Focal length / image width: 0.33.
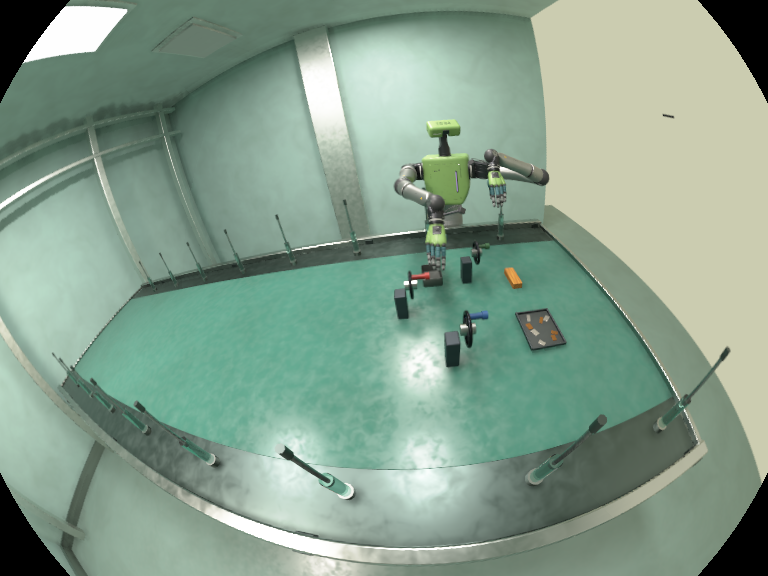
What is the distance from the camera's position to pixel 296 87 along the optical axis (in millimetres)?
2323

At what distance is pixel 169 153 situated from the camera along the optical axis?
230.7 cm

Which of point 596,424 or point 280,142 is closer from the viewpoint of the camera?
point 596,424

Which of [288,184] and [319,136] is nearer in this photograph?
[319,136]

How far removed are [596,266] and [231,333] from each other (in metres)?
3.51

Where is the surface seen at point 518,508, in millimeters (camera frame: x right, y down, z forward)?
(310, 509, 378)

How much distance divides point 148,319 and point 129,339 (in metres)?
0.24

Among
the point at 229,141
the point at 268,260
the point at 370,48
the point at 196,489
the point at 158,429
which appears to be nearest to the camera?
the point at 196,489

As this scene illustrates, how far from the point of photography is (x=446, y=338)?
731mm

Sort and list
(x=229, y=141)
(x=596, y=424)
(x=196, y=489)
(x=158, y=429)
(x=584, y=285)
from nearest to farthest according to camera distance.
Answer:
1. (x=596, y=424)
2. (x=196, y=489)
3. (x=158, y=429)
4. (x=584, y=285)
5. (x=229, y=141)

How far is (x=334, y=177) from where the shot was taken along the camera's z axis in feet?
9.57

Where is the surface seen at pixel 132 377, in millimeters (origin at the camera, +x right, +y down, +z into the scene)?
(-1439, 512, 897)

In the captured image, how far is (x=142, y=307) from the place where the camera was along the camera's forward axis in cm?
160.5

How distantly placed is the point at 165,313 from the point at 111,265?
1654 millimetres

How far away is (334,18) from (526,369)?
346.4cm

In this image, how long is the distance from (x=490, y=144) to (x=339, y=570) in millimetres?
4036

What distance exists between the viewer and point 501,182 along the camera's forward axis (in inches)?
38.57

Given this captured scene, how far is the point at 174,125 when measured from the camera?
2435 millimetres

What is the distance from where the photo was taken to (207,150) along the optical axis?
9.000ft

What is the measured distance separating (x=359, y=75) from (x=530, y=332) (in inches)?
121.90

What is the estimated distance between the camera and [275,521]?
0.42 metres

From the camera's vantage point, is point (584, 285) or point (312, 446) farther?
point (584, 285)

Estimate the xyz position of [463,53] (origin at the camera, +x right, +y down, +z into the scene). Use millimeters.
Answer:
(918, -2707, 1982)
